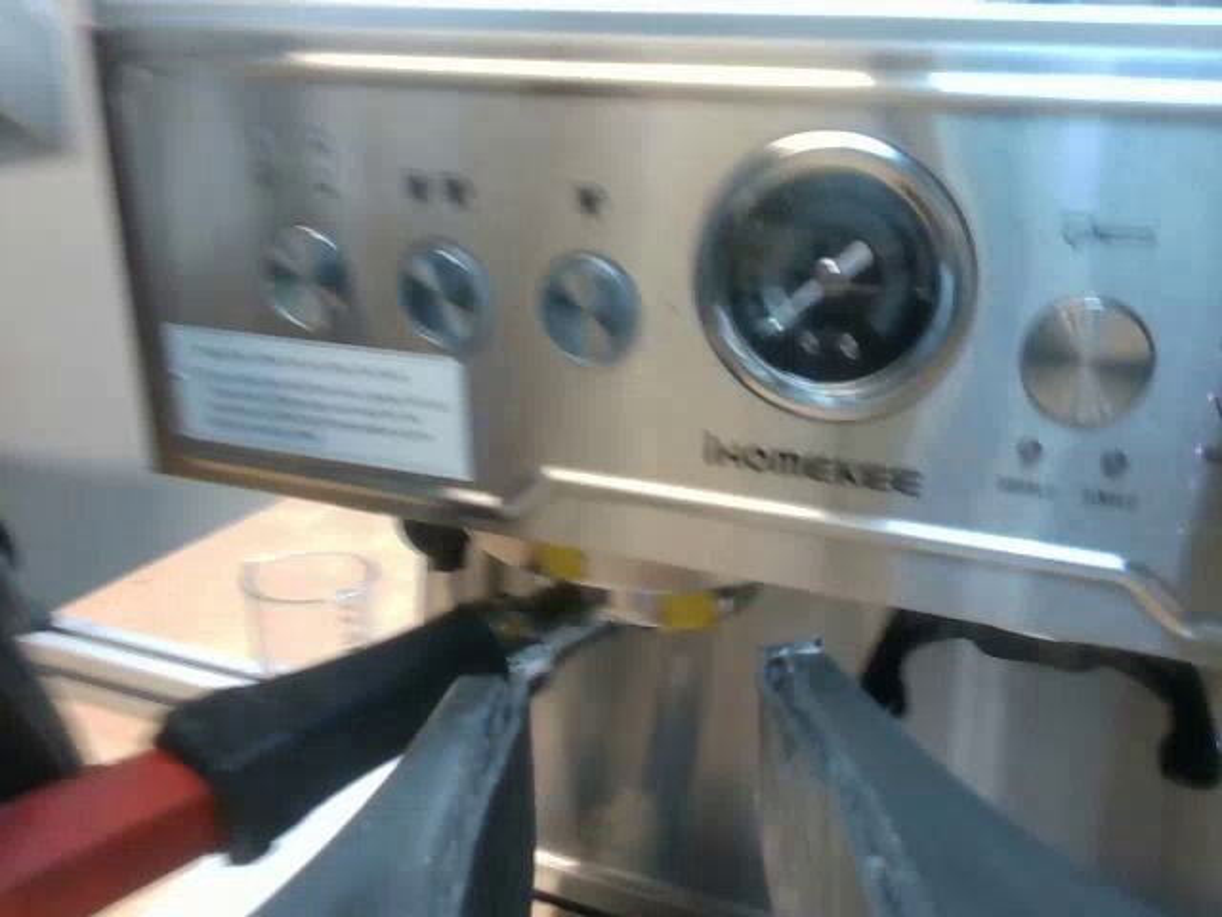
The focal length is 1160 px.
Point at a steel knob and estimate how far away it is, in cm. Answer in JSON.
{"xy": [1085, 360], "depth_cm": 18.1}
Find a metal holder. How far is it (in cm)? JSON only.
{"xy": [573, 616], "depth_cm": 28.9}
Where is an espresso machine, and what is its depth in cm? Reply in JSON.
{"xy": [631, 287], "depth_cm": 20.9}
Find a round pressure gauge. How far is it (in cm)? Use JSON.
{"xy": [835, 274], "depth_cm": 19.2}
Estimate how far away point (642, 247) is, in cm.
20.5
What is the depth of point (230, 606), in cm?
70.4
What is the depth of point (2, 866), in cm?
20.1
